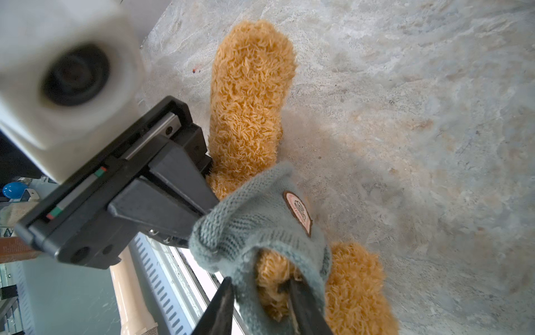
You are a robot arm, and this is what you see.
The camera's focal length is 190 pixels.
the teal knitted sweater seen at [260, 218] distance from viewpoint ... 0.10 m
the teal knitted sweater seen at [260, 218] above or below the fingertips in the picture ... above
